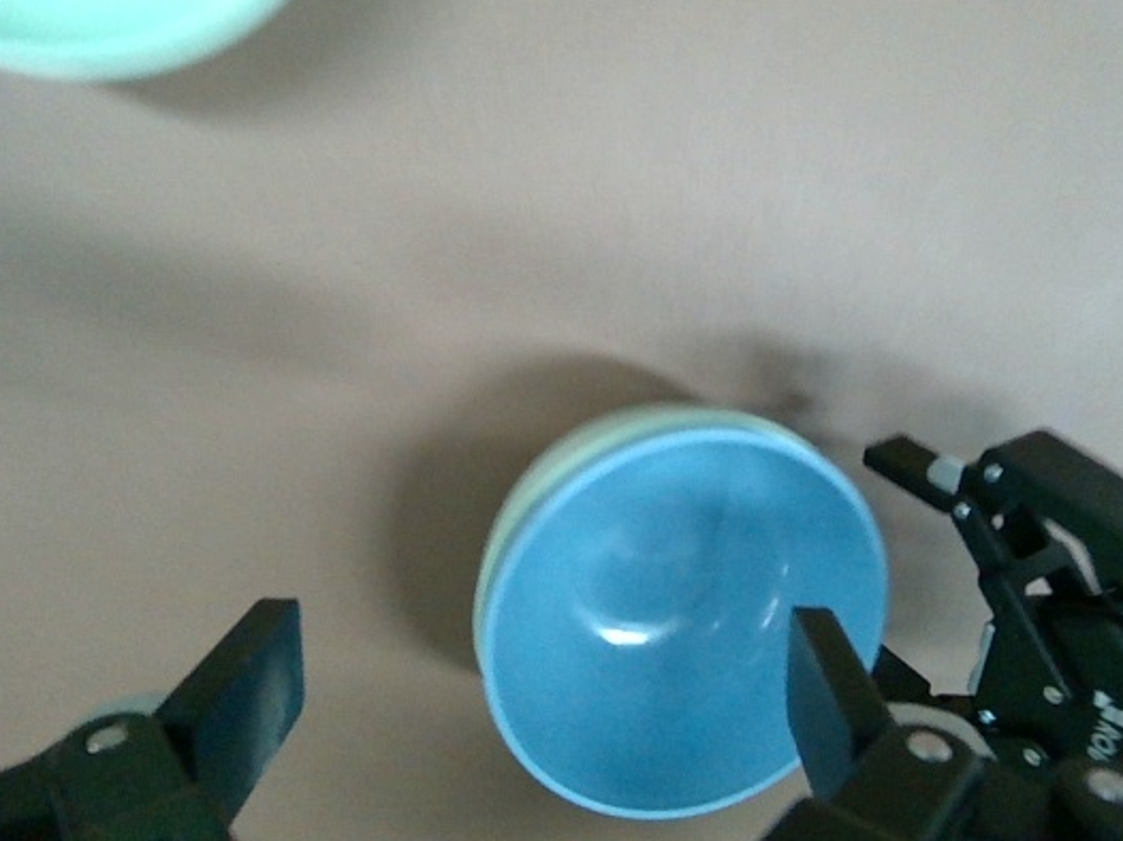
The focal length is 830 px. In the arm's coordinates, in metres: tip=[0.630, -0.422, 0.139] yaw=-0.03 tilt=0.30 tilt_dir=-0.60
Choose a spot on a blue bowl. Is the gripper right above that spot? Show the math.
Blue bowl: at (656, 551)
Spot straight below the gripper: (468, 422)
Offset right in the image ~ 0.066 m
Offset up in the image ~ -0.054 m
Image right, in the arm's axes = (cos(yaw), sin(yaw)) = (cos(-0.03), sin(-0.03)) = (1.000, -0.030)
Image up, in the arm's axes = (-sin(yaw), cos(yaw)) = (0.030, 1.000)
Move = offset right * image right + offset up * image up = 0.066 * (1.000, -0.030) + (-0.054) * (0.030, 1.000) = (0.064, -0.056) m
Goal = tip + move = (0.630, -0.422) + (0.064, -0.056) = (0.694, -0.478) m
Distance to move = sqrt(0.064**2 + (-0.056)**2) = 0.085 m
Lined up (within 0.02 m)? 0.085 >= 0.02, so no
